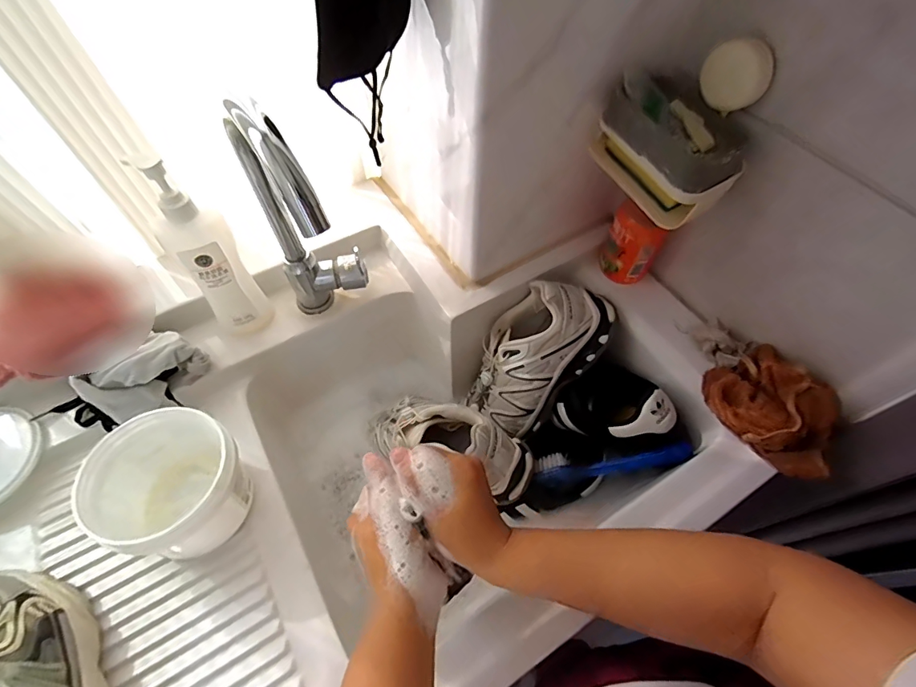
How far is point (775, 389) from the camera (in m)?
0.44
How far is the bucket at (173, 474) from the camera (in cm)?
42.4
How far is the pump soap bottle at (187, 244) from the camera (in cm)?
47.8
